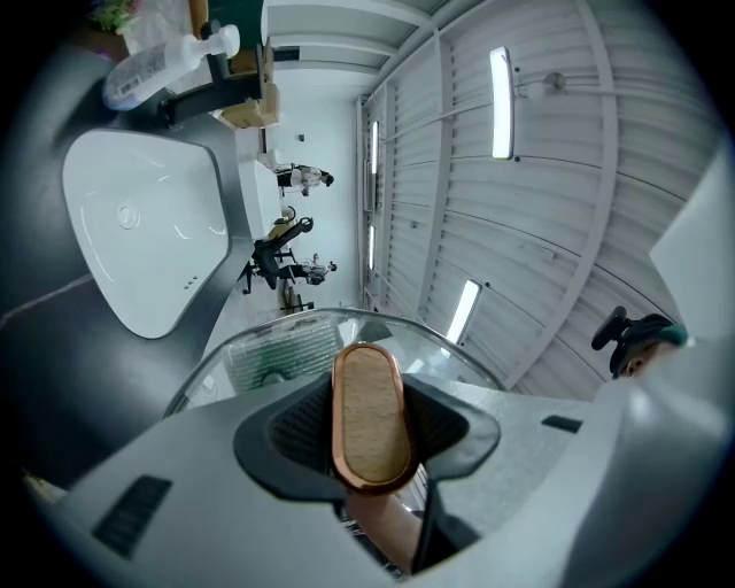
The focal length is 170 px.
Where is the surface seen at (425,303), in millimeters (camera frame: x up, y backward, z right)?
(-240, -3230, 1186)

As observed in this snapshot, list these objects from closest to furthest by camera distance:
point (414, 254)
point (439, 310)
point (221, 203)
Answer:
point (221, 203)
point (439, 310)
point (414, 254)

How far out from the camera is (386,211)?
12.754 feet

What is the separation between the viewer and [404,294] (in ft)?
13.592

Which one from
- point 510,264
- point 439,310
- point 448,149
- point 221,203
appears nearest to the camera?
point 221,203

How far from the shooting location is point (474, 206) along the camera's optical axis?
1.837m

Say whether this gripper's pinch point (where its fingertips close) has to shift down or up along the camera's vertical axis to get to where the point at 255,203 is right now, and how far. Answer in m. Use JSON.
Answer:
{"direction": "up", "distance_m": 0.912}

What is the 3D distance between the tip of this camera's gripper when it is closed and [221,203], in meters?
0.619

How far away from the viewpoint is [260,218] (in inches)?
59.37

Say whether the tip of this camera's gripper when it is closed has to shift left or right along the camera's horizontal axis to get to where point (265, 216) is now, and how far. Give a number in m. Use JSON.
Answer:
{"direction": "left", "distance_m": 1.084}

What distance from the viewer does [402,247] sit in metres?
3.847

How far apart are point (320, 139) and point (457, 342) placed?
5.442m

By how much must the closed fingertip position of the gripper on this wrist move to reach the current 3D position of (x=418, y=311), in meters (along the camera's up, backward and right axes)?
(-0.348, -3.176, 1.059)

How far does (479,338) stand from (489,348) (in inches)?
8.11

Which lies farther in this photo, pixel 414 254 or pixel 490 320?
pixel 414 254

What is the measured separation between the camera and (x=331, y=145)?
3.718 metres

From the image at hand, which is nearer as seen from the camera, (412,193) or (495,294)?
(495,294)

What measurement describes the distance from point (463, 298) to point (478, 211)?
1.097 metres

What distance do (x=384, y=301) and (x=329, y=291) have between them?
187.0 centimetres

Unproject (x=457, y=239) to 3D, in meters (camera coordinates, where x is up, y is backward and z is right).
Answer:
(0.746, -2.248, 1.340)

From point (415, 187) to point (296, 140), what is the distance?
11.065 ft

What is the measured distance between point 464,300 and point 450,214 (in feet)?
4.220

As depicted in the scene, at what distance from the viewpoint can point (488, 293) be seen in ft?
6.261

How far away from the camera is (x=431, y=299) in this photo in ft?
10.279

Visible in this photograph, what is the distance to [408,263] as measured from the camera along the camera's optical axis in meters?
3.742

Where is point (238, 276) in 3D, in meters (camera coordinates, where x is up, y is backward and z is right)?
(0.048, -0.480, -0.401)

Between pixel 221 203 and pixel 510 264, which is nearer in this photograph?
pixel 221 203
